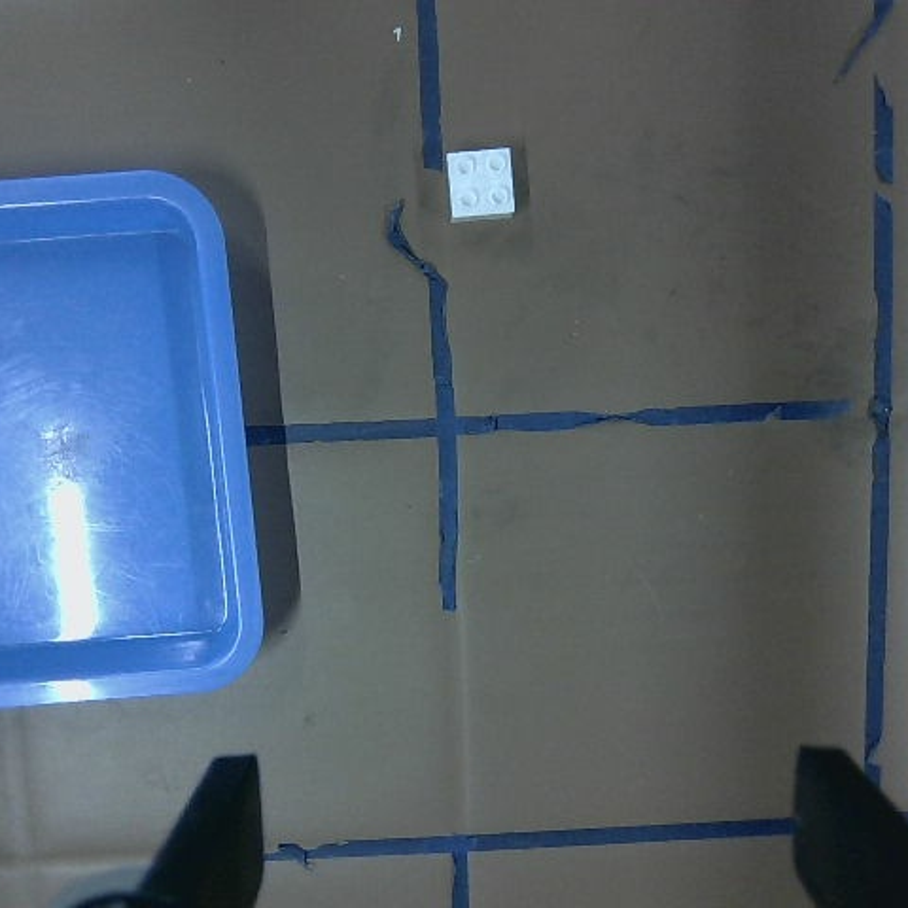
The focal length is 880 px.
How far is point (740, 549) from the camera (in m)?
0.483
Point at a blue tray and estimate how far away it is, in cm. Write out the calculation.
Pixel: (52, 538)
Endpoints: (18, 180), (58, 701)
Size in the image = sqrt((58 - 18)^2 + (701 - 180)^2) = 523 px
Physical size: about 26.0 cm
Distance = focal length * physical size / size in the image = 880 * 26.0 / 523 = 43.7 cm
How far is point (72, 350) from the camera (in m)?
0.461
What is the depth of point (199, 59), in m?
0.446
